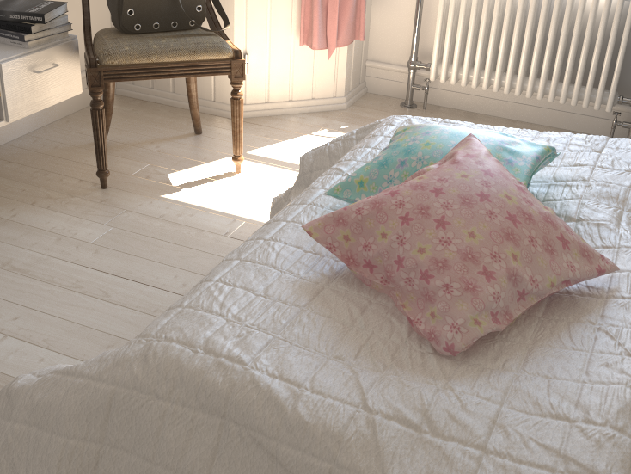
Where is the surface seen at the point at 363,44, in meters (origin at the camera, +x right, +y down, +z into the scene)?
(0.22, -0.90, 3.49)

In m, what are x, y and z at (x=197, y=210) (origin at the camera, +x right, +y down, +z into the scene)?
(-0.39, -0.09, 2.49)

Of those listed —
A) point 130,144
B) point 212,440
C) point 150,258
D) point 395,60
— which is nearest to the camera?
point 212,440

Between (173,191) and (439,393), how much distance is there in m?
1.79

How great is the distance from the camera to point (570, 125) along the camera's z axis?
10.9 feet

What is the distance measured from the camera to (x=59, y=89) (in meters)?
2.61

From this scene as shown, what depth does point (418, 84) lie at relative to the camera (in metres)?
3.44

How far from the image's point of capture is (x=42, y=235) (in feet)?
7.57

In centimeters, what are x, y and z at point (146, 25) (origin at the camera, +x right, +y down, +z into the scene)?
(-57, -71, 253)

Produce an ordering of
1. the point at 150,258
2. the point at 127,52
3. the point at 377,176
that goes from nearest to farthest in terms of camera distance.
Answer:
1. the point at 377,176
2. the point at 150,258
3. the point at 127,52

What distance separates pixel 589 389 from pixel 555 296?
0.26 meters

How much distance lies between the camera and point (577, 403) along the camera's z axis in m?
0.95

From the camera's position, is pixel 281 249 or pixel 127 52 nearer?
pixel 281 249

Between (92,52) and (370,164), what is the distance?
1.40 metres

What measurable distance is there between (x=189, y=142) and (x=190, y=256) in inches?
34.3

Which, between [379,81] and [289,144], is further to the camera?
[379,81]

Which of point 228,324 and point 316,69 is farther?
point 316,69

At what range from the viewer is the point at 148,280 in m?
2.12

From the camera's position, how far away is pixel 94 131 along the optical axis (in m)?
2.50

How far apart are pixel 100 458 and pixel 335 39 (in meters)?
2.44

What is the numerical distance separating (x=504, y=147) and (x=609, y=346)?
1.65 ft

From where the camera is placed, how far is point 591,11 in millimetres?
2942

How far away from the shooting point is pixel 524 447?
90cm
